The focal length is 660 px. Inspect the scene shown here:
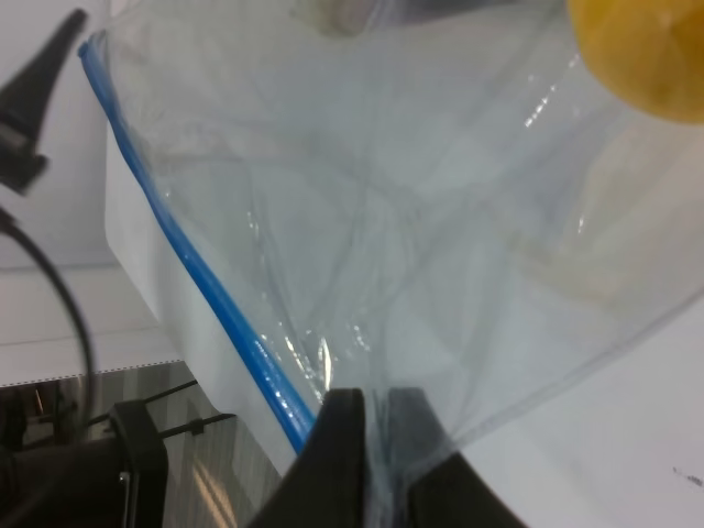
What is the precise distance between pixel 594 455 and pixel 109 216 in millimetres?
756

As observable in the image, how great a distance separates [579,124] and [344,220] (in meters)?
0.151

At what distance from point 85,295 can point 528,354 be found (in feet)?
2.547

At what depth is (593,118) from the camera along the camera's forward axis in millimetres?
258

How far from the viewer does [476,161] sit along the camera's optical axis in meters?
0.307

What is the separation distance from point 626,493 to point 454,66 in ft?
0.795

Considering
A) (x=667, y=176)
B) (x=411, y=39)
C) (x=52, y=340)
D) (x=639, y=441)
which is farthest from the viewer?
(x=52, y=340)

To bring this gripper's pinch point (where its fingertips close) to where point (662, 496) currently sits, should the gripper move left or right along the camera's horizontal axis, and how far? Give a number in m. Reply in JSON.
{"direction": "right", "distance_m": 0.041}

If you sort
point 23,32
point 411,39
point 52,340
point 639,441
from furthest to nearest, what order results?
point 52,340
point 23,32
point 411,39
point 639,441

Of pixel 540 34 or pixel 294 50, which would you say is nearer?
pixel 540 34

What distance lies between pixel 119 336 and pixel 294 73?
68.2 centimetres

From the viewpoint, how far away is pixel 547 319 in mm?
278

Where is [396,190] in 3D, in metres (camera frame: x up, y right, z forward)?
(0.041, 0.025, 0.351)

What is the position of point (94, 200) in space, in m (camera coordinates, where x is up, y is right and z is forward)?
(0.087, -0.332, 0.865)

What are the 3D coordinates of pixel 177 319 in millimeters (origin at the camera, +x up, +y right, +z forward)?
(-51, -171, 657)

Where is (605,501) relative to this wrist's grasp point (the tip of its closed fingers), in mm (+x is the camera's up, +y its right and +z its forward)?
(-55, 89, 126)

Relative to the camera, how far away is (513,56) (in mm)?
285

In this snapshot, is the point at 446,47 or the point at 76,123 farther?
the point at 76,123

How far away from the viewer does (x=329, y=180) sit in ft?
1.283

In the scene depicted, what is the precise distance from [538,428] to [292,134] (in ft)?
0.751

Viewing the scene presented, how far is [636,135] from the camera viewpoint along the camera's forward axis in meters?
0.243

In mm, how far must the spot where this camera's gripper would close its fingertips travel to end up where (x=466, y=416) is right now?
198

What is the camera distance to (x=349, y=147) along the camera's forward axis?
14.94 inches

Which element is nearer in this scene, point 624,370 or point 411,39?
point 624,370

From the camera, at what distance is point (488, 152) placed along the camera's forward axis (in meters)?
0.302

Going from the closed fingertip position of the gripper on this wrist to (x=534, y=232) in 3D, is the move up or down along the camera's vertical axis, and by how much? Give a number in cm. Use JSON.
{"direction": "up", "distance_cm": 4.6}

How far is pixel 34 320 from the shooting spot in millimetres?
901
